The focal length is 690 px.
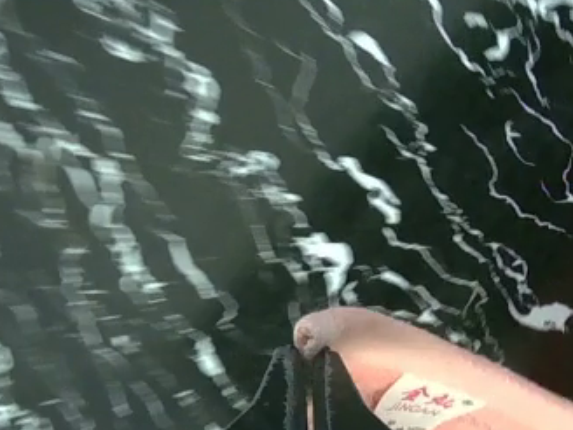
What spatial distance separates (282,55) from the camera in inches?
17.61

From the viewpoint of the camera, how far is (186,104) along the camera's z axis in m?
0.487

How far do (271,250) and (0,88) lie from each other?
286 mm

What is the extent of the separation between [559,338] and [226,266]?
22.5 cm

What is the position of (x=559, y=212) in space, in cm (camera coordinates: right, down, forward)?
(14.8, -0.2, 36.6)

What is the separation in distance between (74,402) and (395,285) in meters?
0.306

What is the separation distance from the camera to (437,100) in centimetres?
39.7

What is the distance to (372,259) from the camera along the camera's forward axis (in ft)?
1.386

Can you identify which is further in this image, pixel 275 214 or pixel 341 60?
pixel 275 214

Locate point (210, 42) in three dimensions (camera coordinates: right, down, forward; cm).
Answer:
(-5.1, -11.5, 47.4)

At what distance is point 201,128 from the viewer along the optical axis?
48.2cm

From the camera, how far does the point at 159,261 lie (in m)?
0.508

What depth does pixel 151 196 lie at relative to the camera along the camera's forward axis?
1.666 feet

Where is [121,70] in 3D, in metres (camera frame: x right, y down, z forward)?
(-0.120, -0.104, 0.515)

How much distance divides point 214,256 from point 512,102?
22.4 cm

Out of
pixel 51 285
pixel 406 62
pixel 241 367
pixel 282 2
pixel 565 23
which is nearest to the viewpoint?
pixel 565 23

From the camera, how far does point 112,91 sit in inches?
20.49

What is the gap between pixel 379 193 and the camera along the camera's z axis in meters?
0.418

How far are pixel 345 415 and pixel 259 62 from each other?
37.8 centimetres

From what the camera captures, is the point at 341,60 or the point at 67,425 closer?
the point at 341,60

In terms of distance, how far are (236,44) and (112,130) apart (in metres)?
0.123

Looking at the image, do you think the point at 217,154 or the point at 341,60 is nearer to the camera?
the point at 341,60

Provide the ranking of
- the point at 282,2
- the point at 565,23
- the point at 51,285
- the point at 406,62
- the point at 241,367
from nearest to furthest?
1. the point at 565,23
2. the point at 406,62
3. the point at 282,2
4. the point at 241,367
5. the point at 51,285
